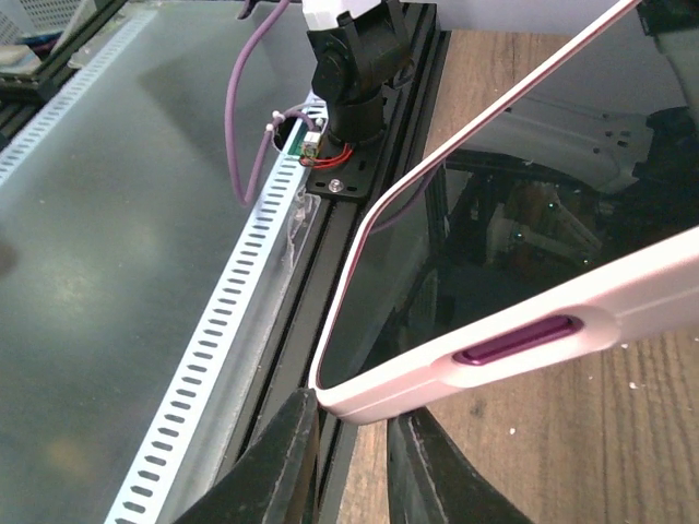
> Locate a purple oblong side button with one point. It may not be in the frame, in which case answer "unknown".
<513, 341>
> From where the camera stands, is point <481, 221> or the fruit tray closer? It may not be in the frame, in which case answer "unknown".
unknown
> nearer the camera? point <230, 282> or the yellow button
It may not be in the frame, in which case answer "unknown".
unknown
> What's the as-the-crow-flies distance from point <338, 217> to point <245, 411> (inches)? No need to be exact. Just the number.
8
